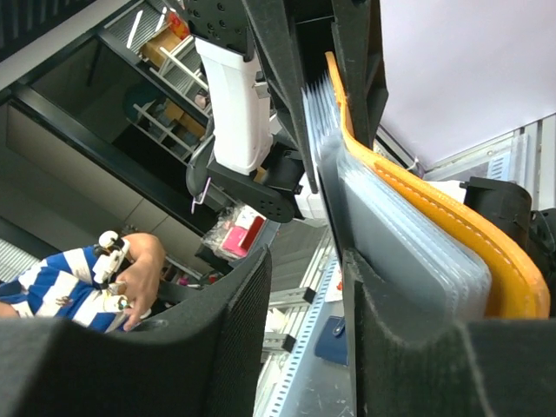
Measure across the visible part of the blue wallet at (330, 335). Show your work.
Physical span ≈ 8.0 cm
Endpoints: (330, 316), (330, 361)
Apparent span = 361 - 316 = 45 px
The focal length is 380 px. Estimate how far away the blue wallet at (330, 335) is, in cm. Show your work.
Depth = focal length · physical span / apparent span = 380 · 8.0 / 45 = 67.6 cm
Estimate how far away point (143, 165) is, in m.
4.095
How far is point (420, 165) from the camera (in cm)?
79.6
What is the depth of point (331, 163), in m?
0.123
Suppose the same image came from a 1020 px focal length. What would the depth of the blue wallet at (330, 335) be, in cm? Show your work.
Depth = focal length · physical span / apparent span = 1020 · 8.0 / 45 = 181.3 cm
